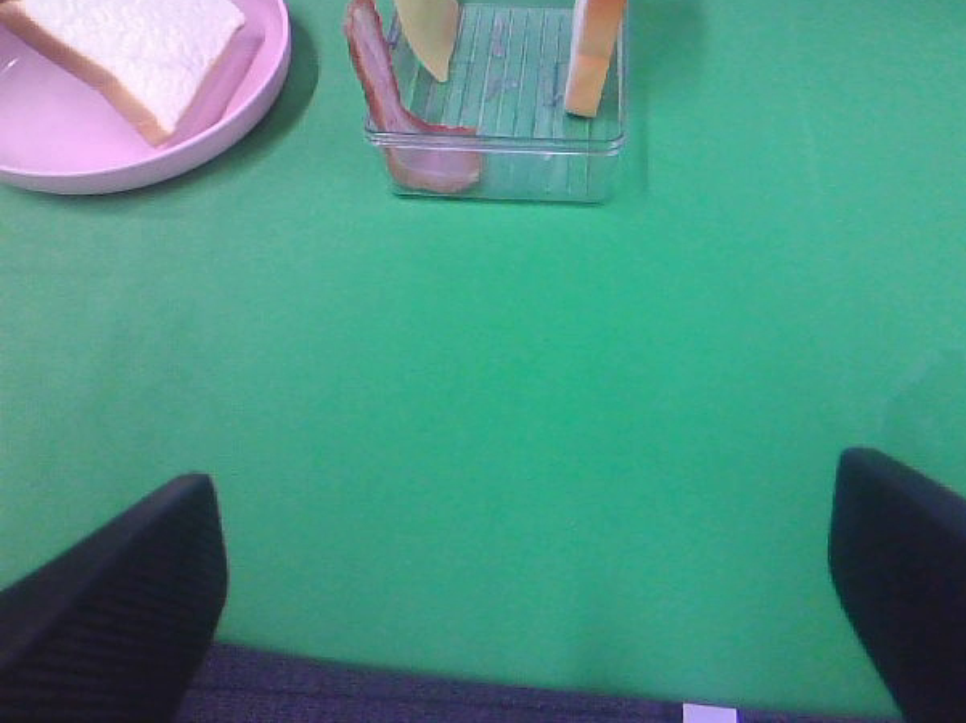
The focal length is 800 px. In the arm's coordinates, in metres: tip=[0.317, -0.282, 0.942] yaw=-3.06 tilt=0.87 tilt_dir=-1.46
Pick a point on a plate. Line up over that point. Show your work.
Plate: at (243, 87)
Spot straight below the gripper: (519, 660)
Gap right in the picture ≈ -0.164 m
Gap up in the picture ≈ 0.321 m
Picture right, in the arm's axes = (cos(yaw), sin(yaw)) = (cos(-3.06), sin(-3.06)) = (-0.997, -0.082)
Picture up, in the arm's axes = (-sin(yaw), cos(yaw)) = (0.082, -0.997)
Move = gap right * picture right + gap up * picture up = -0.164 * (-0.997, -0.082) + 0.321 * (0.082, -0.997) = (0.190, -0.307) m
Goal = tip + move = (0.317, -0.282) + (0.190, -0.307) = (0.507, -0.589) m
Distance to move = sqrt(0.190^2 + (-0.307)^2) = 0.361 m
Lined up already (within 0.02 m)? 0.361 >= 0.02, so no
